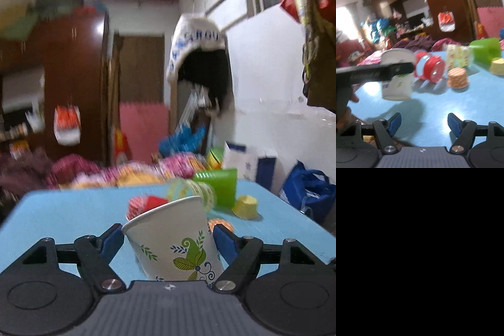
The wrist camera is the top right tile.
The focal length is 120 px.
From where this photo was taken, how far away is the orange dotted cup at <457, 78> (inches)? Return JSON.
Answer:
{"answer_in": 8.7}
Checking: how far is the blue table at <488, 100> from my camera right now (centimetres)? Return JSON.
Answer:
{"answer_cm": 17.5}
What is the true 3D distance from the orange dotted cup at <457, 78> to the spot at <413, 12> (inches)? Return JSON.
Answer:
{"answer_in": 136.0}
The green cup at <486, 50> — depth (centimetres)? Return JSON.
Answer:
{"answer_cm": 24.6}
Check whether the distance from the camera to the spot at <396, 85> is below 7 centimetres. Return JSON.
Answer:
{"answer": false}
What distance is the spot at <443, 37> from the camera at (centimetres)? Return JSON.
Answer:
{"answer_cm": 245.8}
